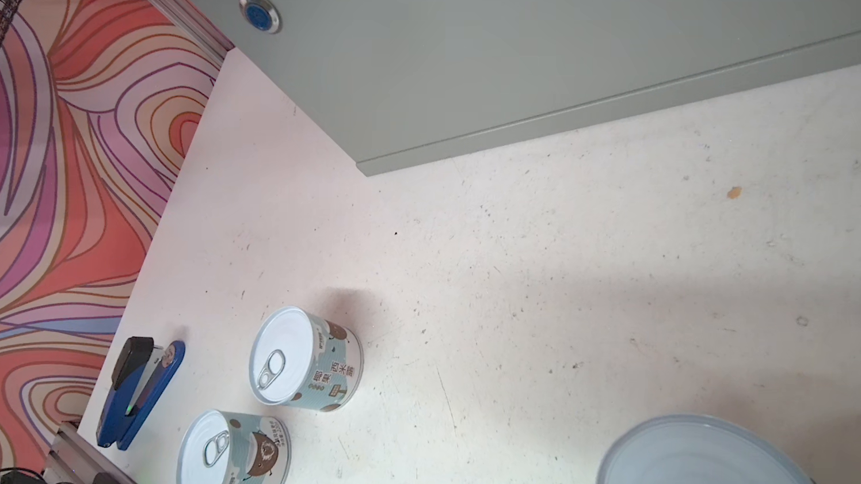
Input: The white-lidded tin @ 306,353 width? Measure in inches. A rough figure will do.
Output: I'd say 4 in.
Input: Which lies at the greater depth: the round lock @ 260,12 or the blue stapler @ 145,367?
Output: That's the blue stapler.
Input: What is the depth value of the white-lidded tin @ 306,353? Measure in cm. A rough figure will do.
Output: Close to 30 cm.
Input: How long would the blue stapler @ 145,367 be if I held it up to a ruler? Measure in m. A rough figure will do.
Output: It measures roughly 0.14 m.
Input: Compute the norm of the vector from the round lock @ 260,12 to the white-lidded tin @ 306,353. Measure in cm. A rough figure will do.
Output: Just about 22 cm.
